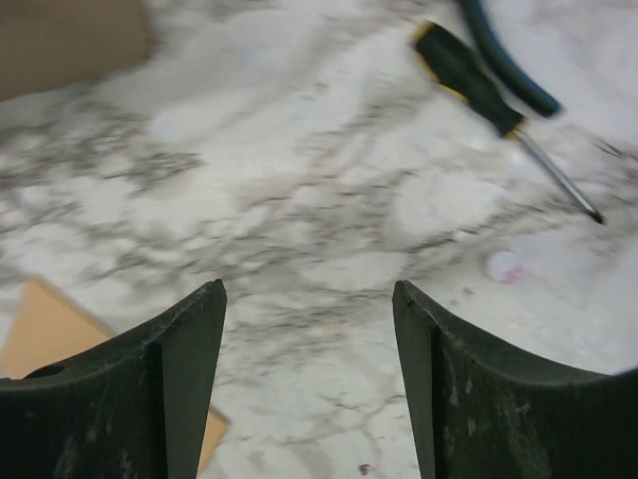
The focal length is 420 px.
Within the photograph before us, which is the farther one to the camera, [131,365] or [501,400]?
[131,365]

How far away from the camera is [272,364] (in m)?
0.318

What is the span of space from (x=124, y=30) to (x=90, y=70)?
0.052m

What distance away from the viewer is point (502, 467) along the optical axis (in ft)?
0.211

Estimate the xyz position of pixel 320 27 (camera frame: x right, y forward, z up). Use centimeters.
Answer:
(0.1, 27.5, 14.2)

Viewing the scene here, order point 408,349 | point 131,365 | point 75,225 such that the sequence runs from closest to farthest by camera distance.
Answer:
point 131,365 → point 408,349 → point 75,225

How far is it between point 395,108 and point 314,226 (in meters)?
0.096

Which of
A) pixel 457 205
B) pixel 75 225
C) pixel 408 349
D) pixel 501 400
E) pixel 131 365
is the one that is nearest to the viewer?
pixel 501 400

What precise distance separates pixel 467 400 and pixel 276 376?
10.41 inches

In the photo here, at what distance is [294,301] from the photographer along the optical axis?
1.005 feet

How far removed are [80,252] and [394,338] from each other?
0.270 m

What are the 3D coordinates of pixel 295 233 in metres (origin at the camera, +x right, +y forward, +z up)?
(-0.017, 0.299, 0.005)

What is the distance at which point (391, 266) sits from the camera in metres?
0.284

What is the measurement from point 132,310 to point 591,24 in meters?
0.379

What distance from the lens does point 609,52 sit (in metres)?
0.234

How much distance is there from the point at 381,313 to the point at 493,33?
0.186 m

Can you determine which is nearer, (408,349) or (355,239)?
(408,349)

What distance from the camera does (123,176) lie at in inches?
13.06

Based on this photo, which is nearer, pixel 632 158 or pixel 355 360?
pixel 632 158

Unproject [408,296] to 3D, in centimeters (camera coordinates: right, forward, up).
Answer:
(2.8, 12.9, -1.8)

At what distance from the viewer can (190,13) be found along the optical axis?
0.298 metres

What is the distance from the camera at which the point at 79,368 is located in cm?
7.7

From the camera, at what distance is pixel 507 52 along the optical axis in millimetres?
232
